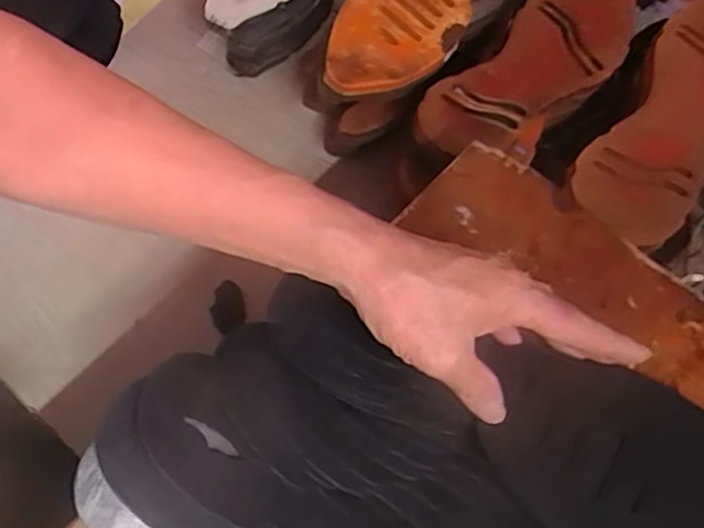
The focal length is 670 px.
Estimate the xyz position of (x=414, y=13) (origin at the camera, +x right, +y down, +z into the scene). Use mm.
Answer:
(53, -227, 612)

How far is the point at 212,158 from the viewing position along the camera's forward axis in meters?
0.323

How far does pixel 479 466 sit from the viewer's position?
1.231 feet

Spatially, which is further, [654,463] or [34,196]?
[654,463]

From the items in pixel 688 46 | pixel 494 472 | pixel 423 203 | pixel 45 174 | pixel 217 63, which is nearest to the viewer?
pixel 45 174

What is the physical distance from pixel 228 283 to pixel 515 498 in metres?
0.336

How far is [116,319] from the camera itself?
57.9 centimetres

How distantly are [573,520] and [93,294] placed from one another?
1.391 ft

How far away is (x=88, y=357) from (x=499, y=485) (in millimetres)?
361

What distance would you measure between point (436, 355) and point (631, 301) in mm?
174

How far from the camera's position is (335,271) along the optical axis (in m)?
0.339

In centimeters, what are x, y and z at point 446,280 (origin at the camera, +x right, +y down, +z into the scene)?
(4.4, 0.8, 33.4)

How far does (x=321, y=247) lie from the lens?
0.334 meters

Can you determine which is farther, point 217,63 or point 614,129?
point 217,63

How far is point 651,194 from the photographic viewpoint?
555 mm

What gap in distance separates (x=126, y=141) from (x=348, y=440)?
0.645 ft

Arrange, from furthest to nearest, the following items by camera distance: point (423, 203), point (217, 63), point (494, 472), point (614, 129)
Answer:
point (217, 63), point (614, 129), point (423, 203), point (494, 472)

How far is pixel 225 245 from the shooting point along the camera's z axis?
0.341m

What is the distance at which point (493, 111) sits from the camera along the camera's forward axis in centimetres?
57.7

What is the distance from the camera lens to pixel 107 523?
1.061 ft

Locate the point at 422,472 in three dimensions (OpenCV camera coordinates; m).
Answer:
(0.035, 0.112, 0.370)

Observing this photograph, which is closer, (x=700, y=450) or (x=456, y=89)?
(x=700, y=450)

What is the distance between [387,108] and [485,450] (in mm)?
346
